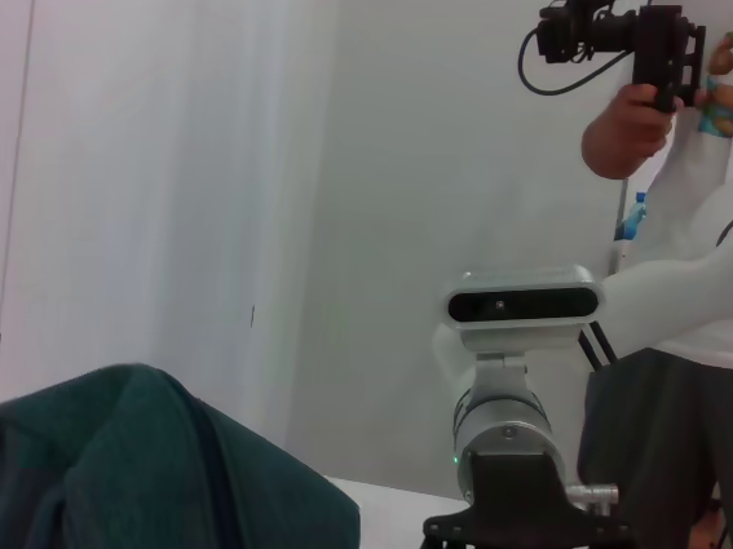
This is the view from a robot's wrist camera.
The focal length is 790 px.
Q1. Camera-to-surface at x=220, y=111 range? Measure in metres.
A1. Approx. 1.17 m.

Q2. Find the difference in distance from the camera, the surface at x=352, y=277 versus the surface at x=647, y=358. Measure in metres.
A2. Approx. 0.67 m.

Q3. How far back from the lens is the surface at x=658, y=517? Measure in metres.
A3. Approx. 1.13 m.

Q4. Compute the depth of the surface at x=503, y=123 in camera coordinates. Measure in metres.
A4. Approx. 1.78 m.

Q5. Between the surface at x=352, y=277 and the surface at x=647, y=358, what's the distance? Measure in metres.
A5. Approx. 0.80 m.

